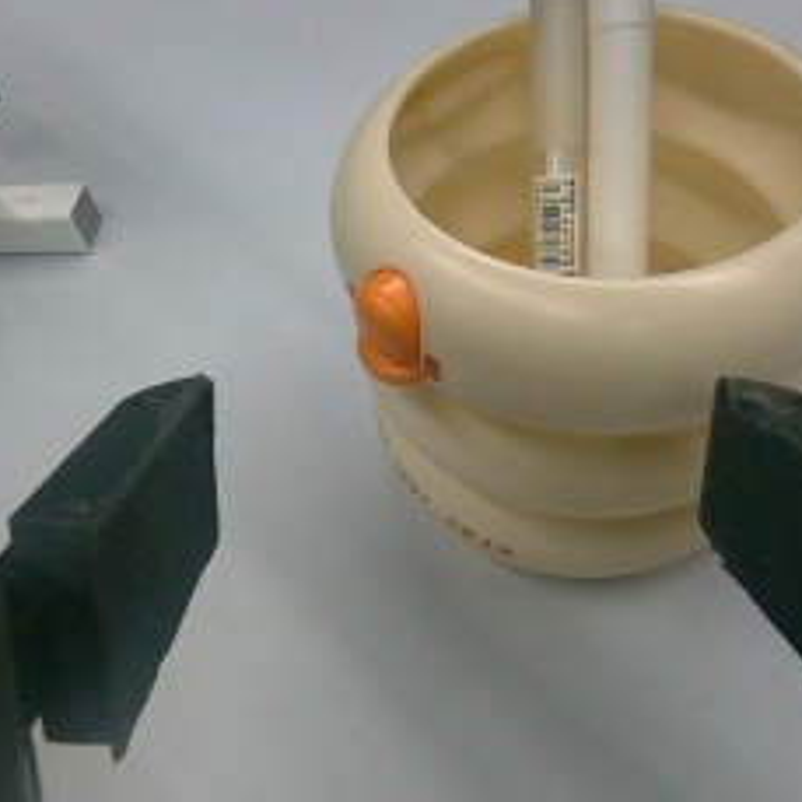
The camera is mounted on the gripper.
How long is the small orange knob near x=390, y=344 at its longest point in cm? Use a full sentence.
The longest visible dimension of the small orange knob near x=390, y=344 is 2.0 cm.

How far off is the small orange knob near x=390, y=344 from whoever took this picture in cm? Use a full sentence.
Seen from the camera, the small orange knob near x=390, y=344 lies at a depth of 13.0 cm.

